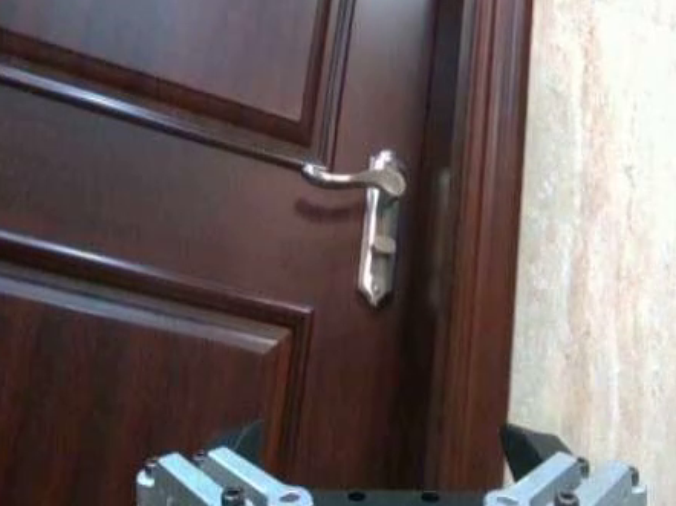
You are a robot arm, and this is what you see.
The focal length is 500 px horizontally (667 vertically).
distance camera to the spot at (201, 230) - 574 mm.
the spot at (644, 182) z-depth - 581 mm.
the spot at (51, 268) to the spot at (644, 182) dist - 676 mm.
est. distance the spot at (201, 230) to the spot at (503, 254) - 334 mm.
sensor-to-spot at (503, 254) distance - 510 mm.
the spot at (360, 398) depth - 577 mm.
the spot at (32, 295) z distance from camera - 532 mm.
